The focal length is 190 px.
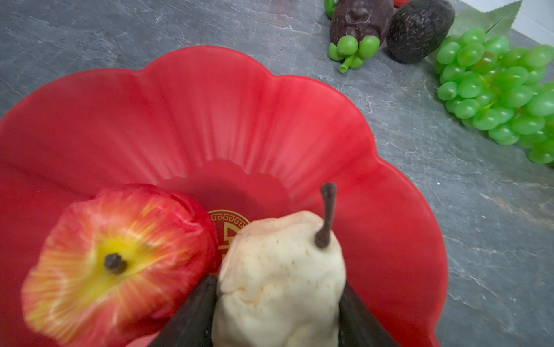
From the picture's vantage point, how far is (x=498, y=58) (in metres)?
0.19

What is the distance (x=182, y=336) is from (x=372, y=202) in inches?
4.87

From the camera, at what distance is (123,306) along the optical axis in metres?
0.07

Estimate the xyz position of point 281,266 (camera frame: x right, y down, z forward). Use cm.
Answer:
(0.4, 3.3, 7.2)

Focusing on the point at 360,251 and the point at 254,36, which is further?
the point at 254,36

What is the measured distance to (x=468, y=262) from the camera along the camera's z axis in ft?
0.53

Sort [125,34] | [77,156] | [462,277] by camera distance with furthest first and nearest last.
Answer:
[125,34] > [462,277] > [77,156]

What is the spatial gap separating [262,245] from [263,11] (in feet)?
0.89

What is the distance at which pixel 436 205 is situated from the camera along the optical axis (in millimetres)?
177

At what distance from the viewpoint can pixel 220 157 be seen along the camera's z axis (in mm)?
161

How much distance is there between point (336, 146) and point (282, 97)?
5.2 centimetres

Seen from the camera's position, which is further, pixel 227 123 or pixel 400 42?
pixel 400 42

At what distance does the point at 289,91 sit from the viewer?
0.14 meters

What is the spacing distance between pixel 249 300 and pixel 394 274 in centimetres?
9.4

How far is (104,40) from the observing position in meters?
0.19

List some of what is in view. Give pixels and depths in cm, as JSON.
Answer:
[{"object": "cream lumpy pear", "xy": [285, 255], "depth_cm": 7.3}, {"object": "red apple", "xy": [120, 258], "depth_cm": 7.1}]

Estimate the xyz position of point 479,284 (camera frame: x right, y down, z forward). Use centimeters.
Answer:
(17.0, 8.5, 15.7)

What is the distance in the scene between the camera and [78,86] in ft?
0.37
